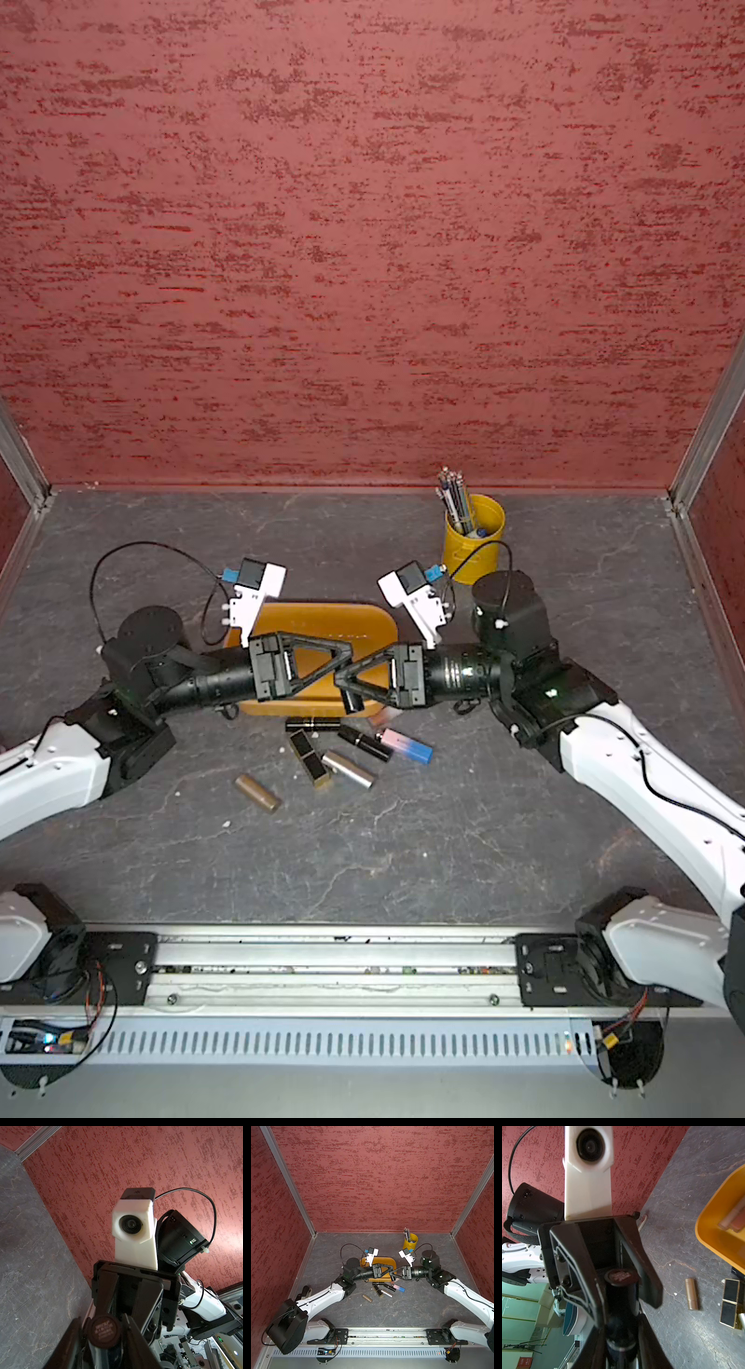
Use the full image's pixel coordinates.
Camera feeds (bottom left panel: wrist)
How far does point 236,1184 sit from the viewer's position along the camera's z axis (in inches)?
25.19

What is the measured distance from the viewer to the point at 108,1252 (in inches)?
28.27

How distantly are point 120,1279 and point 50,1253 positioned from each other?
440 millimetres

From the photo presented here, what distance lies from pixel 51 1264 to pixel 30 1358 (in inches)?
10.43

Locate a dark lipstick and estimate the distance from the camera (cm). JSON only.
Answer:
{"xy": [103, 1330], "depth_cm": 7.8}

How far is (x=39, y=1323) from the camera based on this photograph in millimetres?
331

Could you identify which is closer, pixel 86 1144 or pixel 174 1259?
pixel 174 1259

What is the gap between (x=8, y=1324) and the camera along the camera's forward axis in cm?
25.9

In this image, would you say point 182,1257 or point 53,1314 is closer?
point 182,1257

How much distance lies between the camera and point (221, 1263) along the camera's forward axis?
723 millimetres

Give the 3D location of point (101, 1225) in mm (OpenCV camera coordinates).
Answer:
(-107, -106, 685)

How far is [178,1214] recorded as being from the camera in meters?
0.21

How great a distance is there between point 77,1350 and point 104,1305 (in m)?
0.05

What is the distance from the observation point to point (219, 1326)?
15.84 inches

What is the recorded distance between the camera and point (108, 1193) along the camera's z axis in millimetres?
651

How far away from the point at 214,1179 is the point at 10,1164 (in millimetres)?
838

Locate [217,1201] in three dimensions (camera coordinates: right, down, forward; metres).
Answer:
(0.409, -0.186, 0.657)

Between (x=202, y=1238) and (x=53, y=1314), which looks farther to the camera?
(x=53, y=1314)
